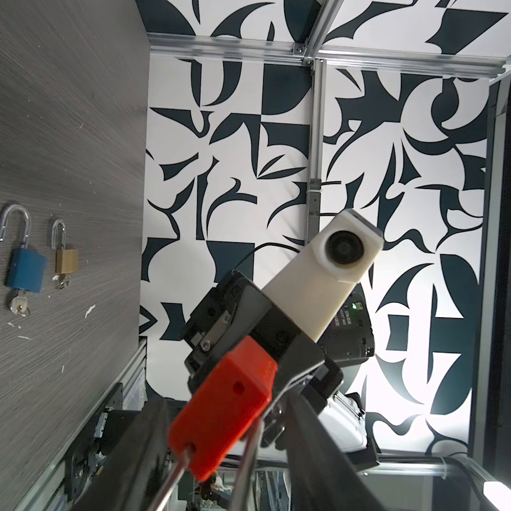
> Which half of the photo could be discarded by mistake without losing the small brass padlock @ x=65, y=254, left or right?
Right
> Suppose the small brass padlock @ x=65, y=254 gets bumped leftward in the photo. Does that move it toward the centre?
No
